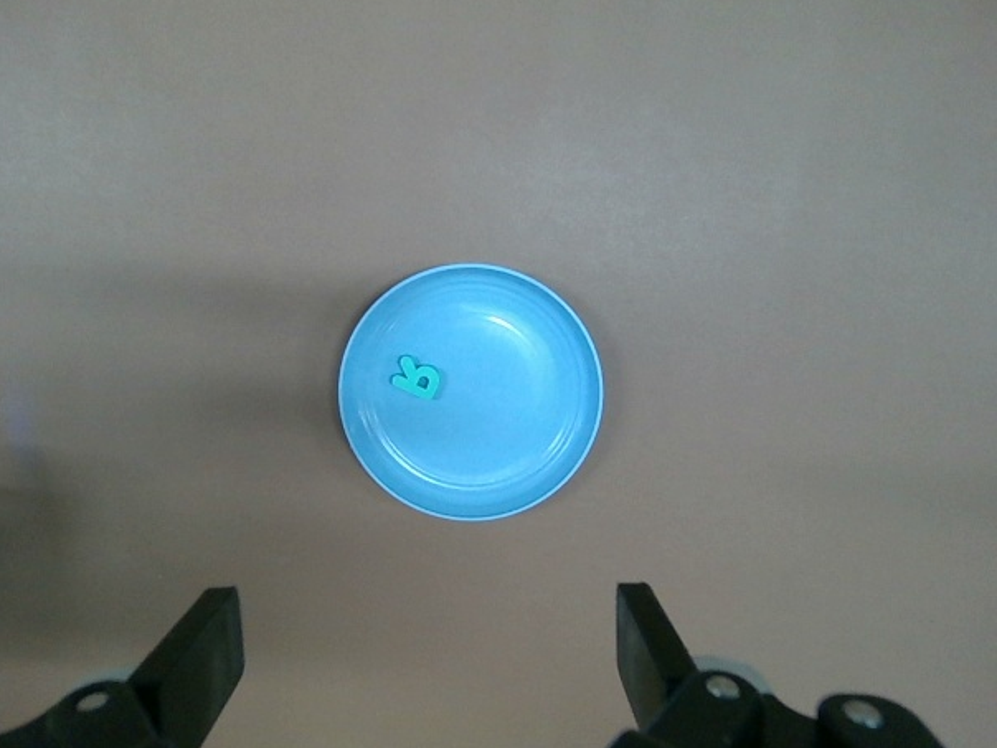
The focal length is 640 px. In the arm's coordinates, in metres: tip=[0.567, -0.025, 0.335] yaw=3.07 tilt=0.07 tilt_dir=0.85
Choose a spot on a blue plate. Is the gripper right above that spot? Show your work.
Blue plate: pixel (471, 392)
Spot straight below the gripper: (470, 366)
Error right in the picture: about -0.001 m
Error up in the picture: about -0.020 m
Picture right, in the arm's axes = (cos(yaw), sin(yaw)) = (cos(3.07), sin(3.07)) = (-0.997, 0.072)
Picture up, in the arm's axes = (-sin(yaw), cos(yaw)) = (-0.072, -0.997)
Move = error right * picture right + error up * picture up = -0.001 * (-0.997, 0.072) + (-0.020) * (-0.072, -0.997) = (0.002, 0.020) m
New position = tip + move = (0.567, -0.025) + (0.002, 0.020) = (0.569, -0.005) m
Length of the move = sqrt(0.002^2 + 0.020^2) = 0.02010 m
Lined up (within 0.02 m)? 0.02010 >= 0.02, so no
